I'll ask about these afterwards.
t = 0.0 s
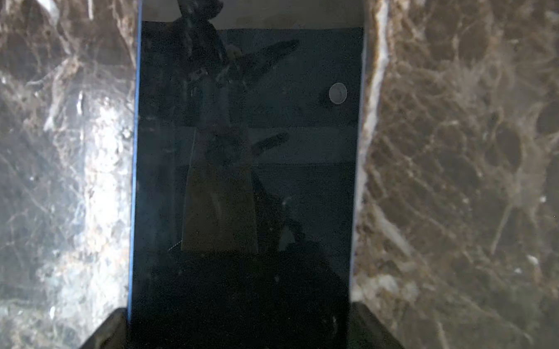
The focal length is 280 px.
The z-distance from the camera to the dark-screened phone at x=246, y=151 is 9.2 cm.
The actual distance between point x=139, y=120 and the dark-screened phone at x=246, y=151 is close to 3.7 cm.
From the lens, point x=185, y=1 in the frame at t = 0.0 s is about 8.6 cm away.
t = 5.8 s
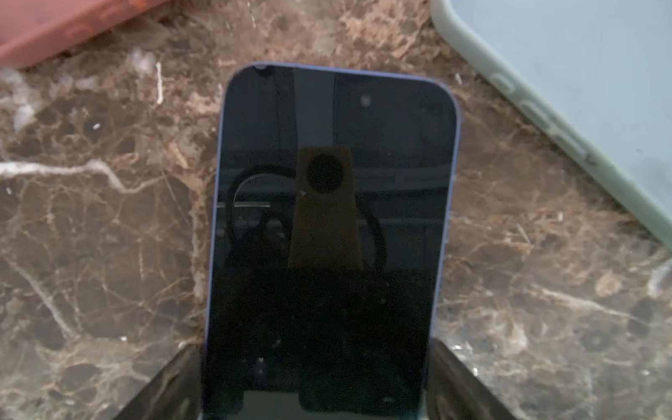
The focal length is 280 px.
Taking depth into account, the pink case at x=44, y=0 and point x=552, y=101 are 16.5 cm apart.
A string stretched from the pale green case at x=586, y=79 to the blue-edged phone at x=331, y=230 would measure 9.4 cm.
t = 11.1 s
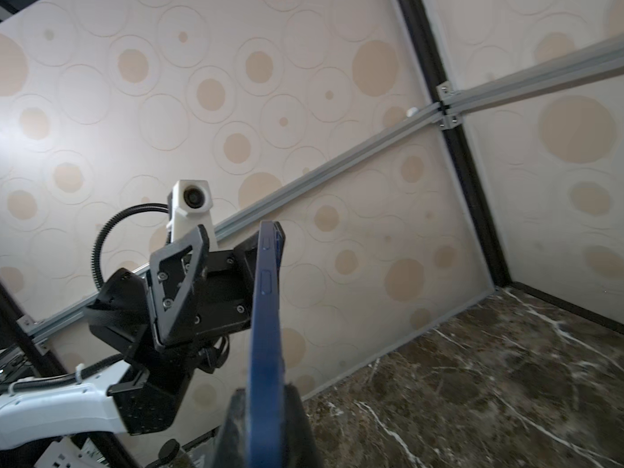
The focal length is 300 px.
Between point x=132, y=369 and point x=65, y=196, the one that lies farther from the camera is point x=65, y=196.
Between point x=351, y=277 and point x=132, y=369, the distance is 53.2 cm.
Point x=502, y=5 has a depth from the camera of 52.2 cm.
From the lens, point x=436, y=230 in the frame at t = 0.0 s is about 10.8 cm away.
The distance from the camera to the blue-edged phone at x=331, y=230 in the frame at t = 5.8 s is 8.9 cm.
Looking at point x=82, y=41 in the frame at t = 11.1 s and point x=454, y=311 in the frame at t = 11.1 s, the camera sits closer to point x=82, y=41 in the frame at t = 11.1 s.
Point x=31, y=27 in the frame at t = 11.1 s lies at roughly 48.9 cm from the camera.
